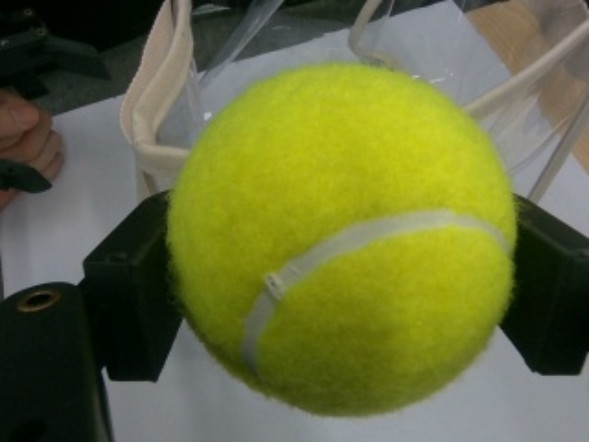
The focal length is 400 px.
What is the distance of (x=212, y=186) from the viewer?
6.3 cm

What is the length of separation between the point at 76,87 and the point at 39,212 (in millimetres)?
1073

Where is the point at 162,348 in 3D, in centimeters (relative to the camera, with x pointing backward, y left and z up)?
(-8.2, 2.7, -2.6)

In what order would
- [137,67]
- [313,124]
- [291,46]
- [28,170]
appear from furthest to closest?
[137,67], [291,46], [28,170], [313,124]

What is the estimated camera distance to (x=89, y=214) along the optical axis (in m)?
0.349

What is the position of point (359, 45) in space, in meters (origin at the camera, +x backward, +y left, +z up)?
(-0.372, -0.061, 0.165)

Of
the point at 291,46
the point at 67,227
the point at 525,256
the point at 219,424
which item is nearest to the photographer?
the point at 525,256

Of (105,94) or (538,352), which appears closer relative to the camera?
(538,352)

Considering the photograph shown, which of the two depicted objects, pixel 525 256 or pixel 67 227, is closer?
pixel 525 256

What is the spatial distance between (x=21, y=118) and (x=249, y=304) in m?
0.312

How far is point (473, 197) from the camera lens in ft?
0.206

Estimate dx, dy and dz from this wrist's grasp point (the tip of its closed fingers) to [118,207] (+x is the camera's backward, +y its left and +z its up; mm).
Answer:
(-238, 164, 18)

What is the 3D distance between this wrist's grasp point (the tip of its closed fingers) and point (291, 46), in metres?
0.364

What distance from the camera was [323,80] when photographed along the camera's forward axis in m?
0.067

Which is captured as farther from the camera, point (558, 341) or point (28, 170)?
point (28, 170)

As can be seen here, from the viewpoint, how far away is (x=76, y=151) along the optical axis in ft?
1.219

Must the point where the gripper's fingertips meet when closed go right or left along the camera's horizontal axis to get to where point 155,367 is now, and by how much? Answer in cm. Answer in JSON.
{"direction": "left", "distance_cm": 3.8}

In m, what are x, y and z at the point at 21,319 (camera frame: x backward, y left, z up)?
(-0.066, 0.045, -0.016)

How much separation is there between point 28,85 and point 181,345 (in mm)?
223

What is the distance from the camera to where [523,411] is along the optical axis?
274mm

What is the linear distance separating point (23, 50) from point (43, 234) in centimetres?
14.9

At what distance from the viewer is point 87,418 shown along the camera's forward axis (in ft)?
0.158

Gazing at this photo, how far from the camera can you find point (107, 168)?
36.4 cm

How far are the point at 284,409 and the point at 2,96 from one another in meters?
0.306

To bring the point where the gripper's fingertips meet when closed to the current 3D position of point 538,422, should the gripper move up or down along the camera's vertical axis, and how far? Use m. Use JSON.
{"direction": "down", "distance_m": 0.133}

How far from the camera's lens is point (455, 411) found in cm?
27.7

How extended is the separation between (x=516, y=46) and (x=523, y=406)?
348 mm
